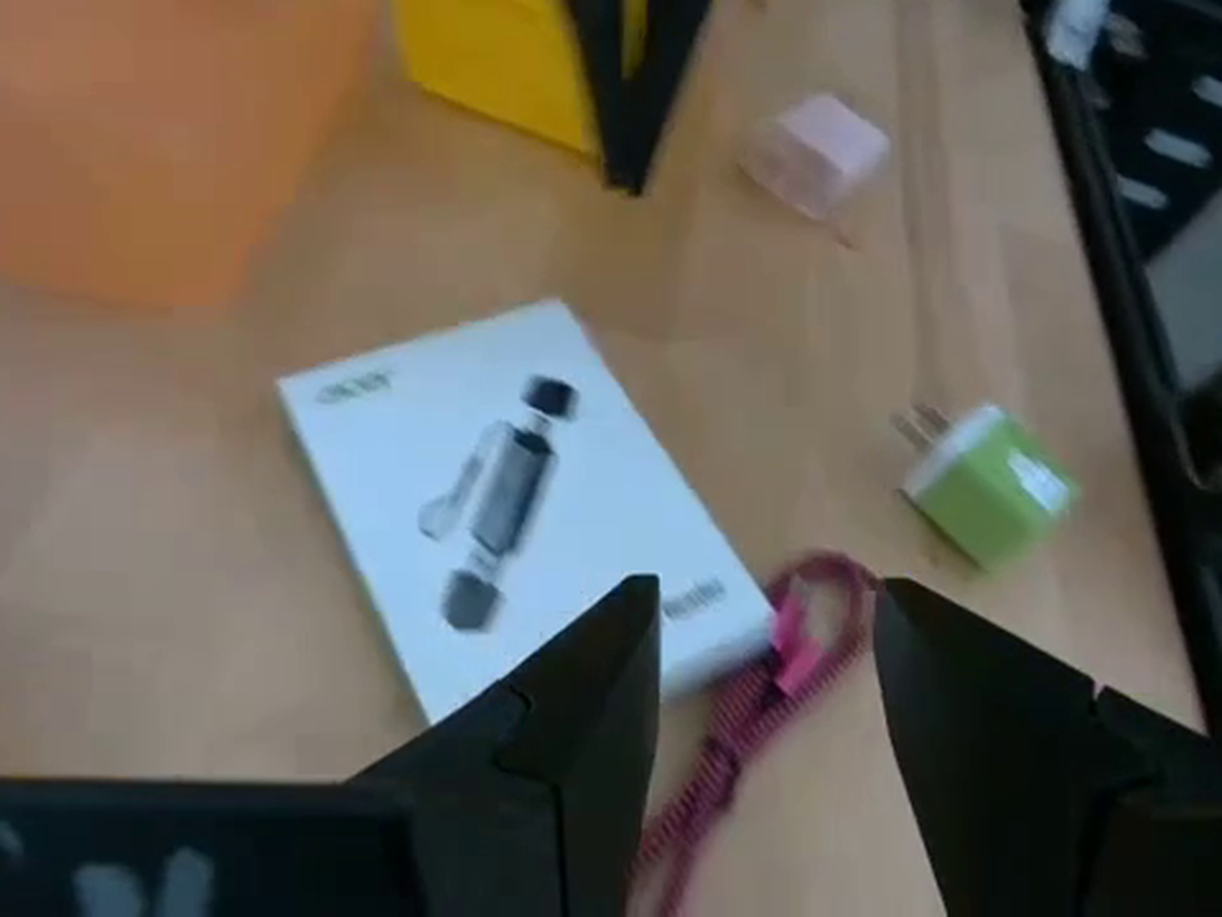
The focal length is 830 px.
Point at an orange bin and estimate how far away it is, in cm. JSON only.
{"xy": [87, 136], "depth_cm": 26.0}
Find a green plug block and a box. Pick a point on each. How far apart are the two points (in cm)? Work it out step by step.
Green plug block: pixel (986, 485), depth ≈ 24.7 cm
Box: pixel (505, 492), depth ≈ 20.3 cm
Difference across the image ≈ 13.5 cm
Depth difference = 24.7 - 20.3 = 4.4 cm
Distance = sqrt(difference across the image^2 + depth difference^2) = sqrt(13.5^2 + 4.4^2) = 14.2 cm
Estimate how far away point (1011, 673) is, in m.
0.075
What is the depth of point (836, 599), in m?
0.242
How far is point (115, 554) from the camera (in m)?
0.191
